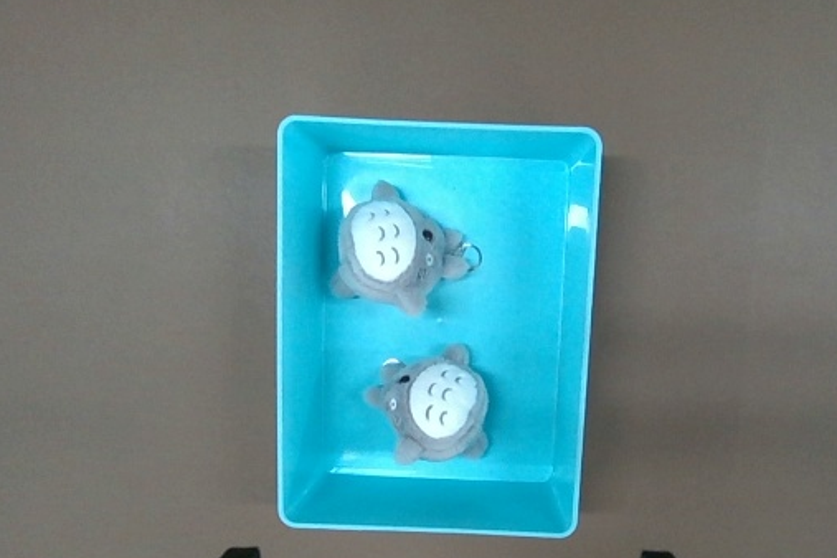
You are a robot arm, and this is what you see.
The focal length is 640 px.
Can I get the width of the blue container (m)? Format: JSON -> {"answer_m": 0.243}
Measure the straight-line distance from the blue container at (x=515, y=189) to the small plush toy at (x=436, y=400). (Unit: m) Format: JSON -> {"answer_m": 0.203}
